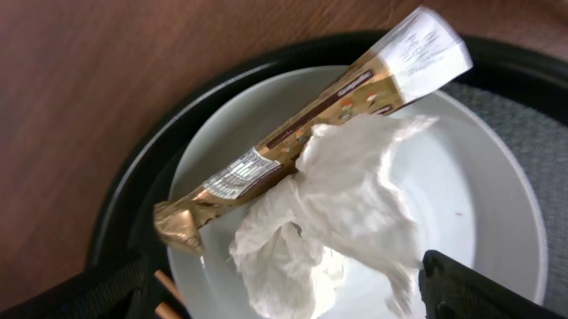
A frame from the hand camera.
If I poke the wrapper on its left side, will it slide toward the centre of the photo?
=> no
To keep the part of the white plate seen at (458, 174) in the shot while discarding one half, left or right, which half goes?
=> left
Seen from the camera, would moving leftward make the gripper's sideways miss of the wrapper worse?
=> yes
